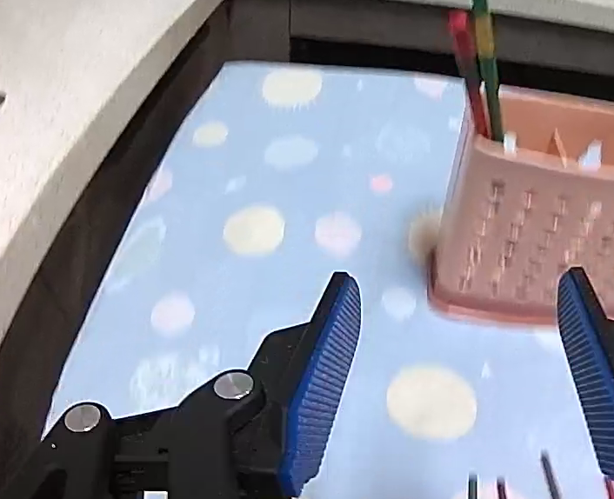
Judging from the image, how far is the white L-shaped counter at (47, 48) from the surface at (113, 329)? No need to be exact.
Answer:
0.32 metres.
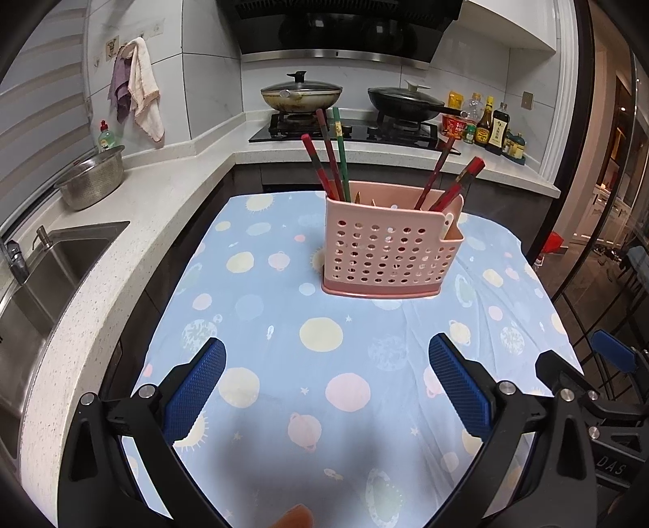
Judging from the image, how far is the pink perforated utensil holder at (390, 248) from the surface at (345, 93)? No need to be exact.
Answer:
1.09 metres.
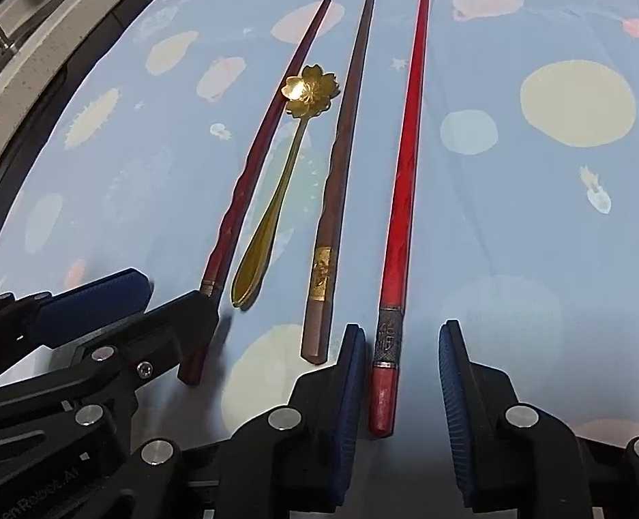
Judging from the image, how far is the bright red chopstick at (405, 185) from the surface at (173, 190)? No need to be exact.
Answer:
0.12 metres.
